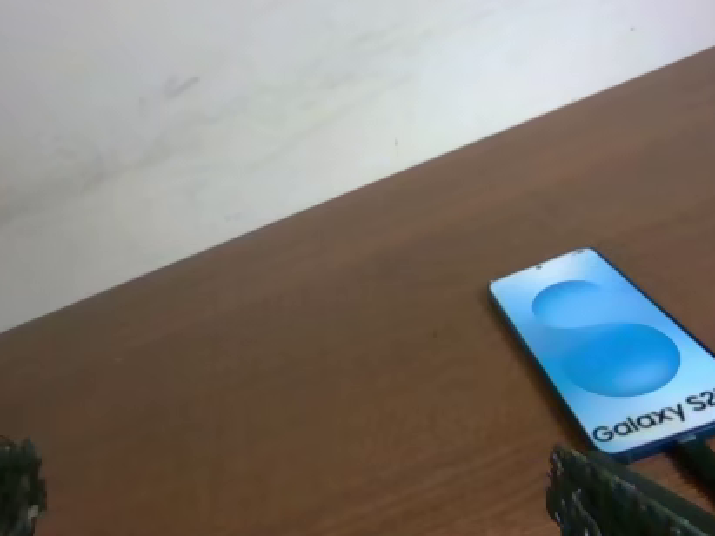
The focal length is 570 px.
1. How big is the sideways gap from the hand to the phone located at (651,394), and which way? [metres] Answer in JSON. Use signs: + is left.
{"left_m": -0.168}
2. How far away along the pointing direction is the phone from the gripper fingertips? [metres] Answer in JSON.
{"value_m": 0.149}
